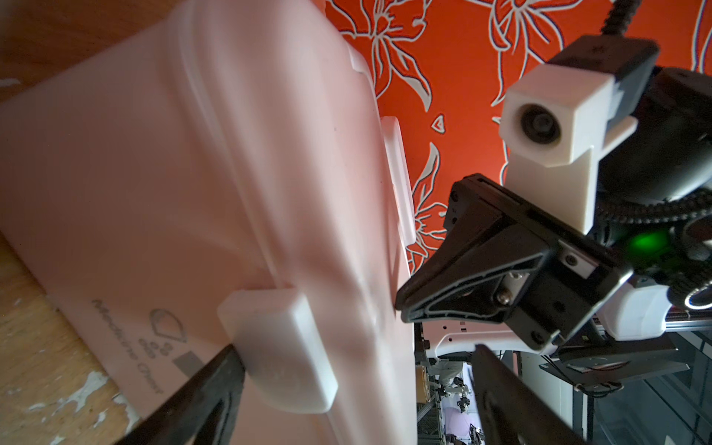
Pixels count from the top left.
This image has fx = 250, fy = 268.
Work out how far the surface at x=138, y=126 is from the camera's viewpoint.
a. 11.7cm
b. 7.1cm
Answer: b.
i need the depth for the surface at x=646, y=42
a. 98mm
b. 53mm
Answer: a.
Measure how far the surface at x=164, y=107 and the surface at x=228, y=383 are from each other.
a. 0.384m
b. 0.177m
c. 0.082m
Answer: c.
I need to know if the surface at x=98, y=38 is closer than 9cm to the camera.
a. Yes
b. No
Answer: b.
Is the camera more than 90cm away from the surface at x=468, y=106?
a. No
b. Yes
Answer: a.
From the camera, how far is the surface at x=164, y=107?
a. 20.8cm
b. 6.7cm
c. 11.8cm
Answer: b.
